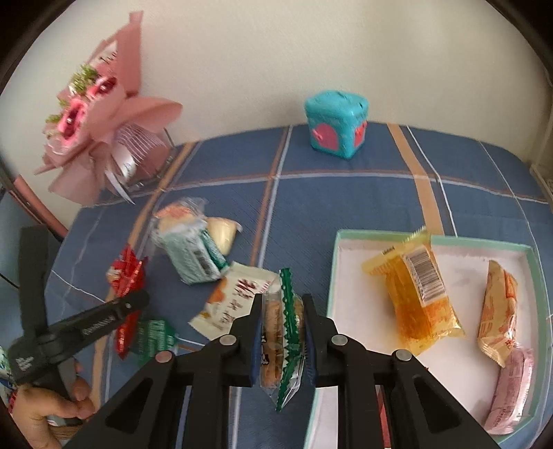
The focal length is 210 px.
Of the orange foil packet seen at (414, 297) and the teal cube-shaped container seen at (335, 128), the more remote from the camera is the teal cube-shaped container.
Seen from the camera, the blue plaid tablecloth seen at (345, 200) lies at a depth of 0.250 m.
Seen from the camera, pixel (165, 227) lies at a depth of 0.221 m.
Judging by eye, pixel (366, 97) is 0.304 m from the camera.
When pixel (392, 365) and pixel (129, 359) are compared by distance to the camera, the closer is pixel (392, 365).
Judging by eye, pixel (226, 135) is 0.411 m from the camera.
